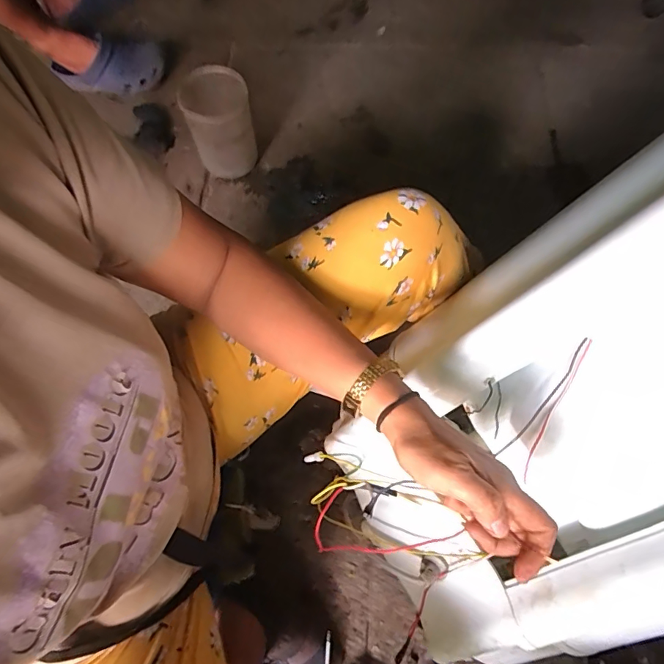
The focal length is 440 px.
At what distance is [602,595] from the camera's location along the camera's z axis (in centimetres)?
34.8

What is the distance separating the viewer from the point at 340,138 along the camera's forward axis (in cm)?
103.4

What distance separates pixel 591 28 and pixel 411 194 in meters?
1.156

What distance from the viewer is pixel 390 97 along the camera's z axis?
3.439 ft

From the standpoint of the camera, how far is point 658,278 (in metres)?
0.368

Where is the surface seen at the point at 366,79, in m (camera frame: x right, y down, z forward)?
(0.086, -0.635, 1.106)

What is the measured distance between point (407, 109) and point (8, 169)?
985 millimetres

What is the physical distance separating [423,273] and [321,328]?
132 mm

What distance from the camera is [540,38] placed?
1.182 meters

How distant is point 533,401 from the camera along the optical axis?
0.400m

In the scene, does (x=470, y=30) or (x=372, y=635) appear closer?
(x=372, y=635)

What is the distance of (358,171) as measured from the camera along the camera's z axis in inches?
39.12

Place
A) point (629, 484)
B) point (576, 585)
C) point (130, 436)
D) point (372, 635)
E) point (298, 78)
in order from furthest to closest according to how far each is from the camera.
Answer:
point (298, 78) > point (372, 635) > point (629, 484) > point (576, 585) > point (130, 436)

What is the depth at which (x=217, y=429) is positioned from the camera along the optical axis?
18.61 inches

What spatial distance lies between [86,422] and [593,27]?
1.481 metres

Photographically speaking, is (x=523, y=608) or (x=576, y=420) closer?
(x=523, y=608)

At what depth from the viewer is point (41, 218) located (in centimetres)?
22.8

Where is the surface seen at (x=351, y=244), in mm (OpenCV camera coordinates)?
(18, -83, 418)

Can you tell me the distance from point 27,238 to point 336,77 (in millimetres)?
1116

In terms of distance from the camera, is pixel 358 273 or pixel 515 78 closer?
pixel 358 273

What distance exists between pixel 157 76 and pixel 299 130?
1.171ft

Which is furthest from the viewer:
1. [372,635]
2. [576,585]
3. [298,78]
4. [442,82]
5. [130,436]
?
[298,78]

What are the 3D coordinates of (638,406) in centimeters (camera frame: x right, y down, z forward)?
(27.6, 6.7, 39.5)
